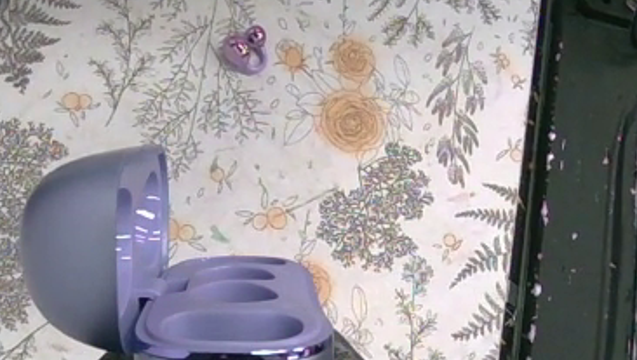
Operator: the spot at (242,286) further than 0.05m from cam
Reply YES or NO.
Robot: YES
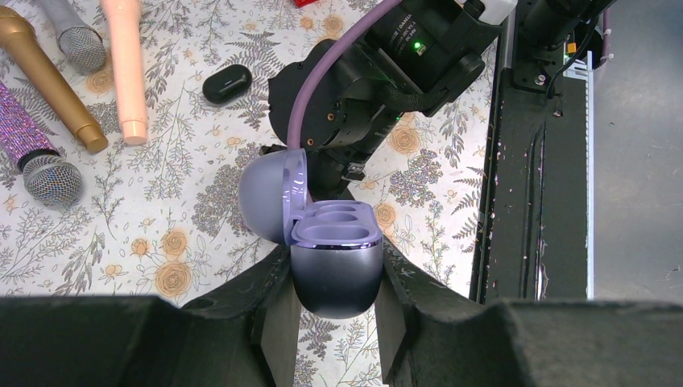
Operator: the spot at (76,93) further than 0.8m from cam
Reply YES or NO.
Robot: NO
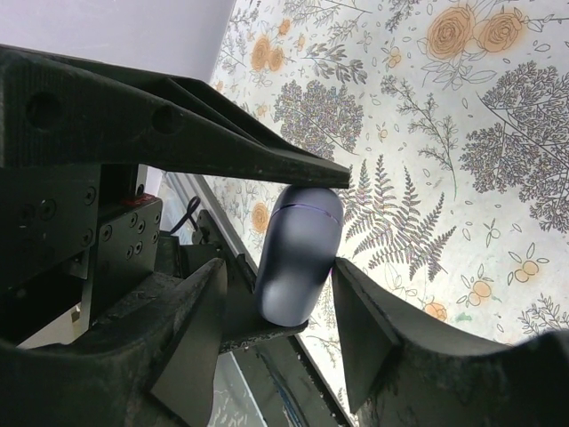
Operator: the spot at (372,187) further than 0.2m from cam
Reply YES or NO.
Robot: YES
